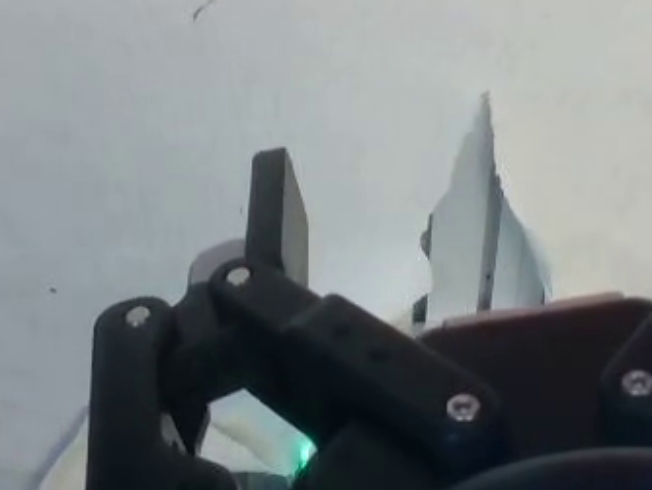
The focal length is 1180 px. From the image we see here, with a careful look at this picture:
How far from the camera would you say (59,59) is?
62.9 centimetres

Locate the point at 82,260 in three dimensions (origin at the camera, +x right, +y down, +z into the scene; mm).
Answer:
(-145, 10, 713)

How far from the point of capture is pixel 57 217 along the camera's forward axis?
2.274 feet

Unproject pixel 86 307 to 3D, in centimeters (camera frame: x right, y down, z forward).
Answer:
(-14.7, 3.9, 73.6)

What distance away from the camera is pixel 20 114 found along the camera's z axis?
0.649 metres

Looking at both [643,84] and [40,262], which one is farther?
[40,262]

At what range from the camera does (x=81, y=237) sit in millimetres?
702

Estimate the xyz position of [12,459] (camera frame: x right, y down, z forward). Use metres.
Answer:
(-0.216, 0.149, 0.824)

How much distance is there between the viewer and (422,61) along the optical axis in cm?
62.8

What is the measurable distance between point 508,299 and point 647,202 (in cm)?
10.7

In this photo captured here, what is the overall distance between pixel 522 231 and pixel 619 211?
0.188 feet

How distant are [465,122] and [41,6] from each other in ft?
0.751

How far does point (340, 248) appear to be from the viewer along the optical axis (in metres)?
0.705

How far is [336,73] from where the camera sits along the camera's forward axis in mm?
633

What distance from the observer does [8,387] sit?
2.556 feet

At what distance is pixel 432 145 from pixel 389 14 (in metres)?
0.084

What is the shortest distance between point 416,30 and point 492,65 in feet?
0.151

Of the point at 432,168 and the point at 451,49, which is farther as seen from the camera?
the point at 432,168

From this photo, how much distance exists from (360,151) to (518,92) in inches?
3.64

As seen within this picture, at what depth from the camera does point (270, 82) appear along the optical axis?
637mm

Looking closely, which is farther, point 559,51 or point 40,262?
point 40,262
